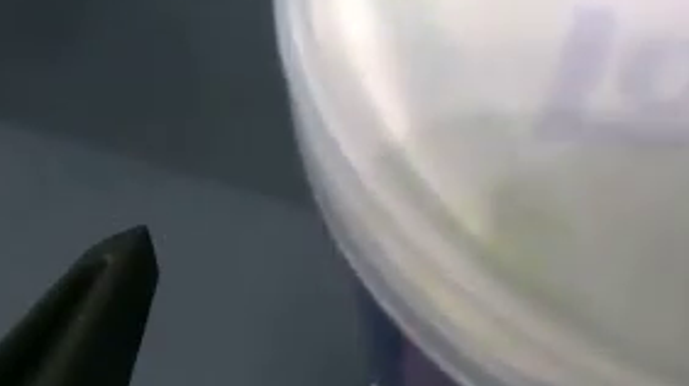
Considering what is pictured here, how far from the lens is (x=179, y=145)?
0.330 m

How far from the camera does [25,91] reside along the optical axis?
13.86 inches

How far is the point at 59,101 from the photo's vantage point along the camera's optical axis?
13.67 inches

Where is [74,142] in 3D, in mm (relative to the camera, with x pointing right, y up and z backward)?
(-106, 19, -332)

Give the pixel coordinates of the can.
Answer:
[646,333]

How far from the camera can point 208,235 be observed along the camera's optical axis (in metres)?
0.300

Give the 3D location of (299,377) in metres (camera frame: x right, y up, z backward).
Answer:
(-0.014, -0.061, -0.261)

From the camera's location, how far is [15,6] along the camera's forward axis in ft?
1.274

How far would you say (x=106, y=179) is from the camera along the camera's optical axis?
0.319 m

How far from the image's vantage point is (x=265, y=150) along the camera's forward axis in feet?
1.072

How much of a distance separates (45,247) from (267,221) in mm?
80

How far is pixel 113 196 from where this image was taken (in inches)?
12.34
